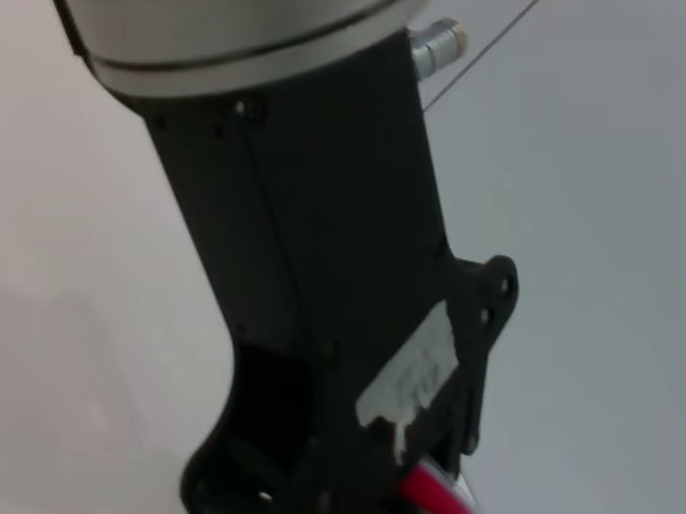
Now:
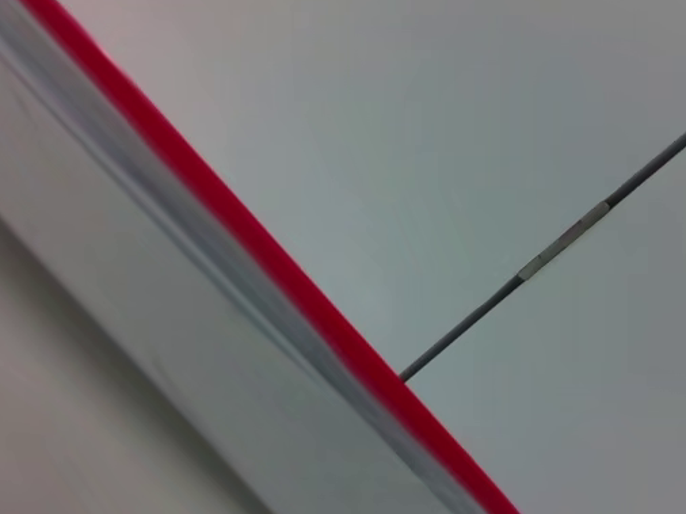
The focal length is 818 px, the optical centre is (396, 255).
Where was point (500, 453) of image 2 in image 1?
out of view
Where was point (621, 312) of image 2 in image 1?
out of view
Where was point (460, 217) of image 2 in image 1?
out of view
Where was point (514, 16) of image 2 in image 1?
out of view
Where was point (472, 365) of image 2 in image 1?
out of view
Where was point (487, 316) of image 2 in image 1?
out of view
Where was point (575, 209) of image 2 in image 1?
out of view
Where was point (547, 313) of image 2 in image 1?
out of view
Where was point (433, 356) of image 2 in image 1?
out of view
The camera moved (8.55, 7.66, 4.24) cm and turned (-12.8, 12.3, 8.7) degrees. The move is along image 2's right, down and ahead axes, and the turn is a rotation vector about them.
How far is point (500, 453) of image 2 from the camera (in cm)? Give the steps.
In image 1: out of view, so can't triangulate
Depth ≈ 34.7 cm
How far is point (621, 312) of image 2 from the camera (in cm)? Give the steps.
In image 1: out of view, so can't triangulate
Depth ≈ 31.9 cm
